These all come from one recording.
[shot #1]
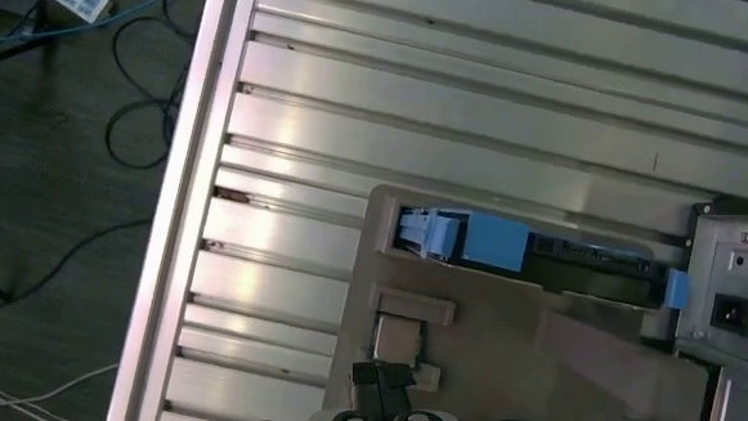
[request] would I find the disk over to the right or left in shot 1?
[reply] right
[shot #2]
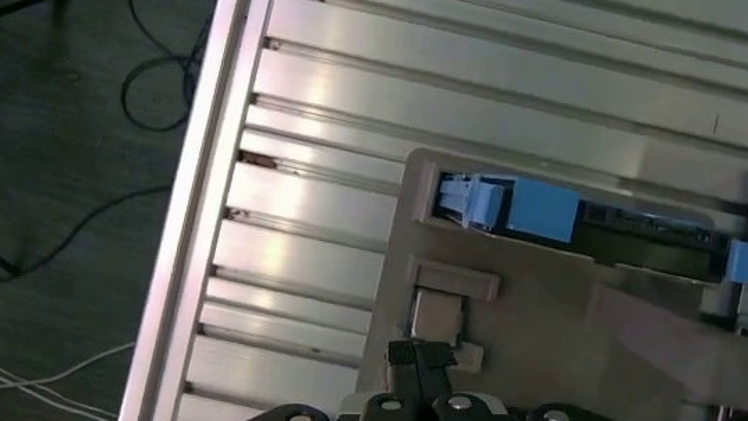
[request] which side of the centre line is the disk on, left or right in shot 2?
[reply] right
